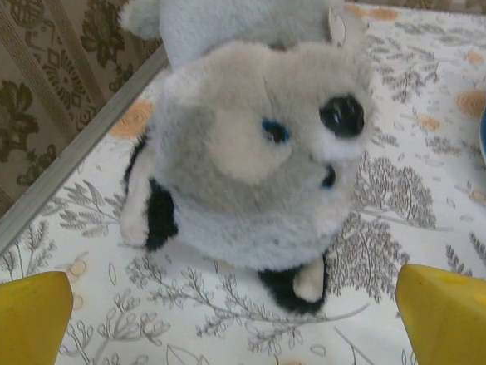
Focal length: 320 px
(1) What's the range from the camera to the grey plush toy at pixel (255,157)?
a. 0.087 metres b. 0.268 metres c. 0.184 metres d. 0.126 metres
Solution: d. 0.126 metres
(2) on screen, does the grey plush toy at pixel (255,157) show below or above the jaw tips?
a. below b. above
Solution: b. above
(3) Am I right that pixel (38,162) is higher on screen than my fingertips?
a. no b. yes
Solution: b. yes
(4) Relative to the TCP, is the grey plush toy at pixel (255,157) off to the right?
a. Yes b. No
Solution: a. Yes
